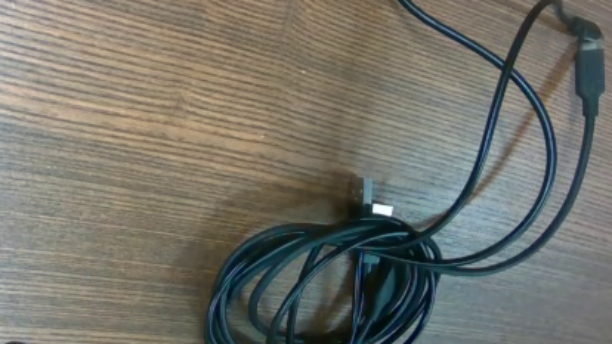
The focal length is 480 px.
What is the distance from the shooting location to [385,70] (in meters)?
0.225

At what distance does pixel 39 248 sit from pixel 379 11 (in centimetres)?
17.6

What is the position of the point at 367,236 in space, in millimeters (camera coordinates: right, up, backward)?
(25, -27, -200)

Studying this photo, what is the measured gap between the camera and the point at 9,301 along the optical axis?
0.606 feet

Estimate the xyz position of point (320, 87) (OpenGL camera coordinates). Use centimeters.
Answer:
(0.6, 3.7, -21.5)

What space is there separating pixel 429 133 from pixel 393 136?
1.9 cm

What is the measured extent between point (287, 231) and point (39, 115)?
0.356 feet

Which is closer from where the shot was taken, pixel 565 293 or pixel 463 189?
pixel 463 189

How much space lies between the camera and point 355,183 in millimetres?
229

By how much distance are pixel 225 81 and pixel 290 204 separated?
62 mm

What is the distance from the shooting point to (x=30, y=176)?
18.0cm

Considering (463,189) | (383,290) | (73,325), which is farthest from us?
(463,189)

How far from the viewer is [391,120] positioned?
0.231m

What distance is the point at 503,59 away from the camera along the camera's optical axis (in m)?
0.238

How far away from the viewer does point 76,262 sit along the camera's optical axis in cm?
19.1

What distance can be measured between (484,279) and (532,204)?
49 mm

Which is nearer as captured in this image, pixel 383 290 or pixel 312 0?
pixel 312 0

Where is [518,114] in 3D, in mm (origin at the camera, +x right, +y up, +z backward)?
(108, 29, -256)

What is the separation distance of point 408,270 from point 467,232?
0.167 ft

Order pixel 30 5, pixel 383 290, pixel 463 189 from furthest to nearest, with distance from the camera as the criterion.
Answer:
1. pixel 463 189
2. pixel 383 290
3. pixel 30 5

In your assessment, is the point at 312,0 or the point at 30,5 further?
the point at 312,0

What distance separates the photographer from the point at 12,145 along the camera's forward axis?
17.5cm

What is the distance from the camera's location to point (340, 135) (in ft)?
0.731
